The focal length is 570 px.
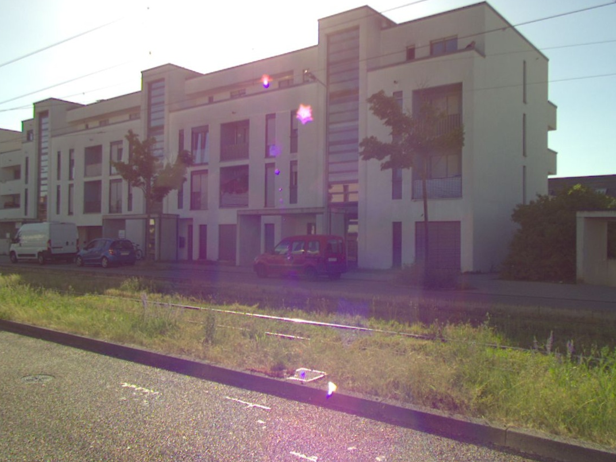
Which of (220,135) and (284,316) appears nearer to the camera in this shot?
(284,316)

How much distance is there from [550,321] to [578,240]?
13.1m

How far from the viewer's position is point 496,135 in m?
28.3

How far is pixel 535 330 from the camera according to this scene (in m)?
9.63

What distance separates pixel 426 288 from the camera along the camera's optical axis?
61.7ft

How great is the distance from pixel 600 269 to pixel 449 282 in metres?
7.08

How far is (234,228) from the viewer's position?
34.9 metres

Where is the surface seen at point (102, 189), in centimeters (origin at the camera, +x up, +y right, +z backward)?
(309, -1575, -4313)

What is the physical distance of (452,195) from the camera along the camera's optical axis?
26558 mm

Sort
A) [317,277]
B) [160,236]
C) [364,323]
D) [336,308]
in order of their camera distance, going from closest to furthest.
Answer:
[364,323]
[336,308]
[317,277]
[160,236]

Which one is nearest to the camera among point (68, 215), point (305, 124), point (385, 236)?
point (385, 236)

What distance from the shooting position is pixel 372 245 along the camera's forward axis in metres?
28.9

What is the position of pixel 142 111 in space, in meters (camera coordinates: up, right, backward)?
(8.27, -11.79, -40.21)

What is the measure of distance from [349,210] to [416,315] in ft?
69.4

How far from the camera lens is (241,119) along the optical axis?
113 ft

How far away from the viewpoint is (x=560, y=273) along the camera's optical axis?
2195 cm

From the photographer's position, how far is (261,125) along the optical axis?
33564 millimetres

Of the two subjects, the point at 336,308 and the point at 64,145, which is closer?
the point at 336,308

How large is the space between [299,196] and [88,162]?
22017mm

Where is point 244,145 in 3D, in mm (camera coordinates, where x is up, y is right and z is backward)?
(5320, -4072, -36360)

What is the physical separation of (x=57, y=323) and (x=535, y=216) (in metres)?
20.1

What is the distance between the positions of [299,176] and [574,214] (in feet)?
46.2

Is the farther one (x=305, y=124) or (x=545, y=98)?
(x=545, y=98)
